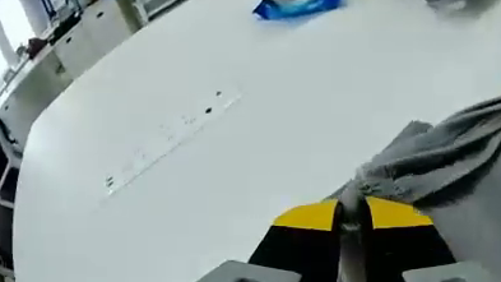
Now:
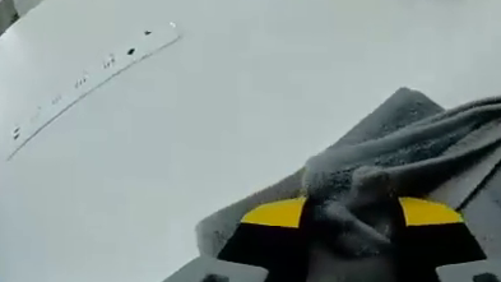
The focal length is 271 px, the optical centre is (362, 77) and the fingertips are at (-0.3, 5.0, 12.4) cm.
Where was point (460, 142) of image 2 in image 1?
[451, 146]
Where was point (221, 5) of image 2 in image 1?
[274, 64]
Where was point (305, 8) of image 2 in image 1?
[343, 58]
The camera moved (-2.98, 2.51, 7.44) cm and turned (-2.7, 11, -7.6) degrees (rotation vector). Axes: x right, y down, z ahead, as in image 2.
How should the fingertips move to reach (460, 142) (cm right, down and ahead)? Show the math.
Match in image 1: (451, 146)
Lens distortion: small
Corrected for the turn = (451, 146) rotated by (2.7, -11, 7.6) degrees = (387, 137)
Shift in x = 387 - 460 = -73 px
Pixels from centre = 387 - 362 = 25 px
Depth = (focal length * move right - pixels from centre * move ahead) / shift = (271 * (-2.98) - 25 * 7.44) / (-73) = (-807.58 - 186) / (-73) = -993.58 / (-73) = 13.6 cm
Right of the camera ≈ 5.3 cm
Down from the camera ≈ 3.5 cm
From the fingertips = (right, down, depth) - fingertips = (5.3, 3.5, 13.6) - (-0.3, 5.0, 12.4) = (5.6, -1.5, 1.2) cm
Between the fingers? no
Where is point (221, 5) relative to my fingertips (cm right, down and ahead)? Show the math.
Match in image 1: (274, 64)
Lens distortion: too large to triangulate
Depth by eye ≈ 27.8 cm
Right of the camera ≈ -16.5 cm
Down from the camera ≈ -8.4 cm
From the fingertips = (right, down, depth) - fingertips = (-16.5, -8.4, 27.8) - (-0.3, 5.0, 12.4) = (-16.2, -13.4, 15.4) cm
Between the fingers? no
